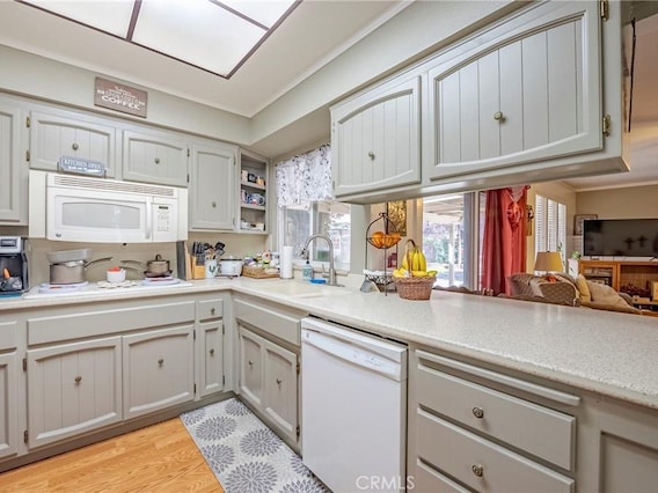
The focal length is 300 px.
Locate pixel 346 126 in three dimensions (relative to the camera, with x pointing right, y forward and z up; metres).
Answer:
(0.10, 1.83, 0.72)

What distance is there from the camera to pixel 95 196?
194cm

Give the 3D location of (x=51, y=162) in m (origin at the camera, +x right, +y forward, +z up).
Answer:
(-1.77, 1.85, 0.53)

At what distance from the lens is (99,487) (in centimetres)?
140

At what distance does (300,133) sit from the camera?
7.89 ft

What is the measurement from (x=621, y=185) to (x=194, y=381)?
7496mm

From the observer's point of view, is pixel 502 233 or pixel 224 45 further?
pixel 502 233

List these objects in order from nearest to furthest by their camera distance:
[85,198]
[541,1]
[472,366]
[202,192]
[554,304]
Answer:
[472,366], [541,1], [554,304], [85,198], [202,192]

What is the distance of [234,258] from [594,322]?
245 cm

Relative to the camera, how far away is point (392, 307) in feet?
4.75

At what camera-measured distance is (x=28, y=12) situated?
148cm

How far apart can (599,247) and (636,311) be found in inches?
157

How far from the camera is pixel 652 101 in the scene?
2573 millimetres

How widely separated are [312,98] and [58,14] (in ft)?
4.58

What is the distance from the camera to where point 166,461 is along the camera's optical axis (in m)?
1.60

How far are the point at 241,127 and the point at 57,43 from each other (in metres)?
1.25

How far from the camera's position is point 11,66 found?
1682 mm

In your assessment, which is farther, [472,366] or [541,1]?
[541,1]

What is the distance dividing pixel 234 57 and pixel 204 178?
99cm

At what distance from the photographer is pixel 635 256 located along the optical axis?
15.5 ft

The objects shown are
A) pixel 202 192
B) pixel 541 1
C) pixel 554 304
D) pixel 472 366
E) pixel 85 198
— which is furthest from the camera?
pixel 202 192

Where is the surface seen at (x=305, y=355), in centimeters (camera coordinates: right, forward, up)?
(-12, 147, -53)
